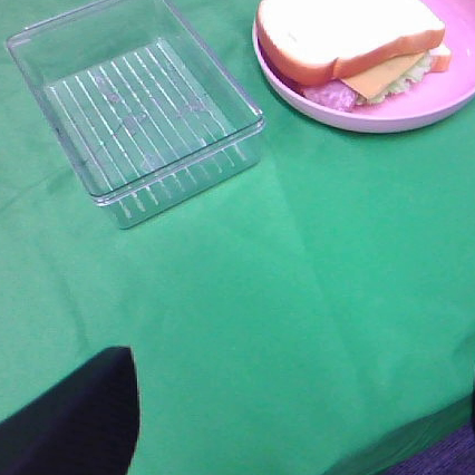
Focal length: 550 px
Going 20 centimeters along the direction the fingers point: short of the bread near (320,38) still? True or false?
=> True.
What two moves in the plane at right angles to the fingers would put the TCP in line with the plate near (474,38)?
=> 15.6 centimeters right and 6.3 centimeters up.
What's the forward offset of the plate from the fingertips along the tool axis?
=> 41.6 centimeters.
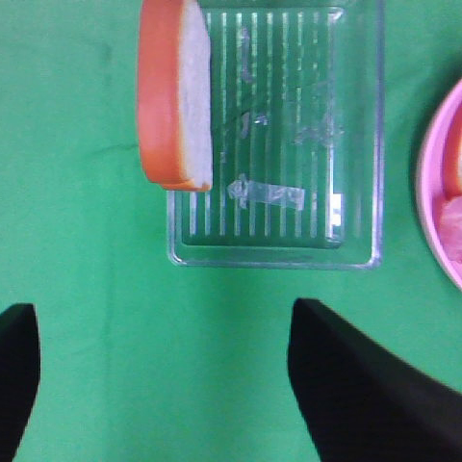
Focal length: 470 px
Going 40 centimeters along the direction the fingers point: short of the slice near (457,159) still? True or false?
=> False.
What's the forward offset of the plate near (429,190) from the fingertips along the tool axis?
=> 20.3 centimeters.
